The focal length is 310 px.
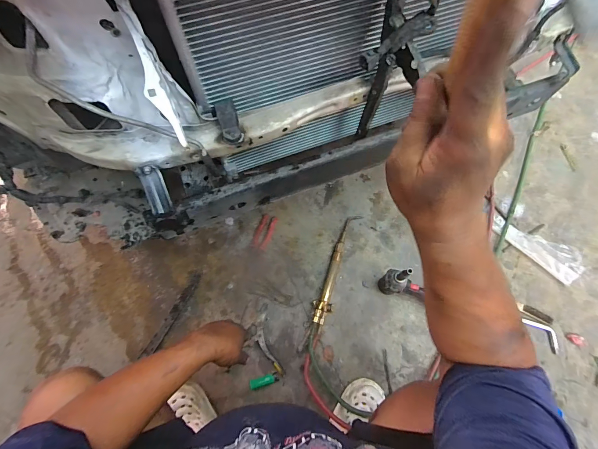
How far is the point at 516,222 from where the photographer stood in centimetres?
102.3

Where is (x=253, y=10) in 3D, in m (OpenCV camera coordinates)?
(-0.067, -0.317, 0.455)

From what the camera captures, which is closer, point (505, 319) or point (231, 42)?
point (505, 319)

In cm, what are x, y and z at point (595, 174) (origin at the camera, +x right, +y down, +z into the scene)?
(105.5, -17.8, 109.6)

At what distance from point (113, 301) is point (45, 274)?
21.5 centimetres

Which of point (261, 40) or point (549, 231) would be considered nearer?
point (261, 40)

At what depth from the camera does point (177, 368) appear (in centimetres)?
48.6

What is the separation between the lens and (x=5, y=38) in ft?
1.160

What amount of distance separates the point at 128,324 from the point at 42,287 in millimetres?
287

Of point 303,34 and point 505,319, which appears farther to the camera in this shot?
point 303,34

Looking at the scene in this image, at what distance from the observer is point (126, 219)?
76.4 cm

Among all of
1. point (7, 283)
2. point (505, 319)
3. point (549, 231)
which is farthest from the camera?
point (549, 231)

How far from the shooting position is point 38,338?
2.814 feet

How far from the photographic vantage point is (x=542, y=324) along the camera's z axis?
0.909 meters

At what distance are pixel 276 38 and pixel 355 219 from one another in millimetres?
616

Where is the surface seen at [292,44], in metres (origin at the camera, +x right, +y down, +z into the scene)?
(-0.011, -0.301, 0.515)

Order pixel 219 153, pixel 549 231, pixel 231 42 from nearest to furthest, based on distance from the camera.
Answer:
pixel 231 42, pixel 219 153, pixel 549 231

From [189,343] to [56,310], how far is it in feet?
2.065

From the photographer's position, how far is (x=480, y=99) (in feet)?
0.581

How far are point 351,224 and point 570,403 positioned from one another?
804mm

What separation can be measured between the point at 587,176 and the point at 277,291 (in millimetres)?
1183

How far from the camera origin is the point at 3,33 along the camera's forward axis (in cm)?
34.8

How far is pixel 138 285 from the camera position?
36.39 inches
